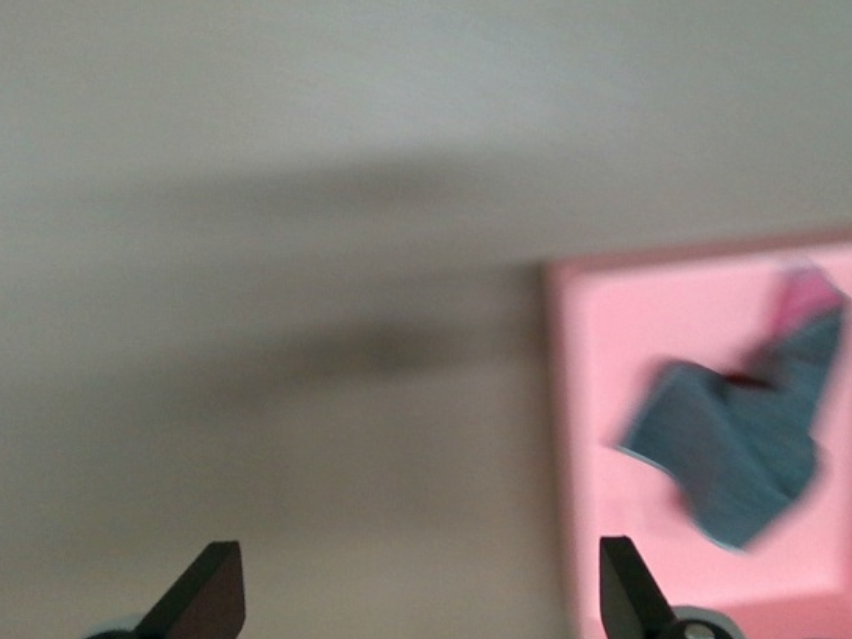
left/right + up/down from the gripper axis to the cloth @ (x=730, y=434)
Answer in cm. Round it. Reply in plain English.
The sideways and vertical offset from the gripper's axis to the cloth @ (x=730, y=434) is 19 centimeters to the right and 4 centimeters down.
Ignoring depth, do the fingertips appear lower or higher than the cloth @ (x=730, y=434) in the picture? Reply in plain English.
The fingertips are lower in the picture.
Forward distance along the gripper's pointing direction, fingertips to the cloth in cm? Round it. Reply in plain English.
In the pointing direction, the distance still to close between the jaws and the cloth is 24 centimeters.
